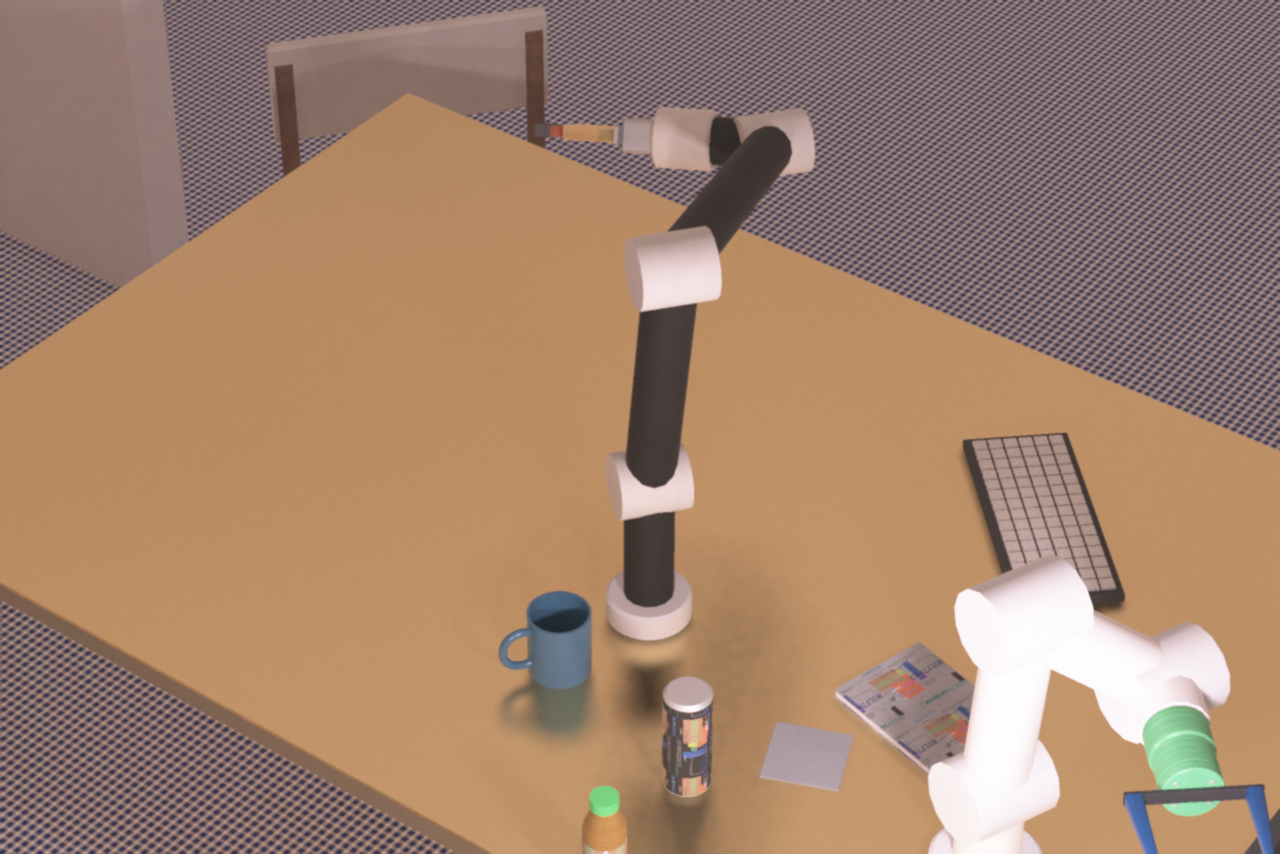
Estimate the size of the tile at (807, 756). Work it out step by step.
Actual size ≈ 8.6 cm
Edge pixels: (768, 749), (845, 763)
Size in the image = √((845 - 768)² + (763 - 749)²) = 78 px
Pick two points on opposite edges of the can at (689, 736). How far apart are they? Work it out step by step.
Actual size ≈ 5.2 cm
Edge pixels: (662, 736), (711, 736)
Size in the image = 711 - 662 = 49 px
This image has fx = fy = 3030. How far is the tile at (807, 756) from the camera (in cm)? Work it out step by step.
Distance = focal length · actual size / size in the image = 3030 · 8.6 / 78 = 334.1 cm
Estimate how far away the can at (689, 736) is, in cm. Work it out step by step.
Distance = focal length · actual size / size in the image = 3030 · 5.2 / 49 = 321.6 cm
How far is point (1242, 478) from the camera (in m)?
3.668
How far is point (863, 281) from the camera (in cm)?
398.5
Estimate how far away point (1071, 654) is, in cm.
289.6
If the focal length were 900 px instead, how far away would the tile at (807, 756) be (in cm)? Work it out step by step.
Distance = focal length · actual size / size in the image = 900 · 8.6 / 78 = 99.2 cm
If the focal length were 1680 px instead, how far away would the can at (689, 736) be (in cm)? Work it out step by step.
Distance = focal length · actual size / size in the image = 1680 · 5.2 / 49 = 178.3 cm
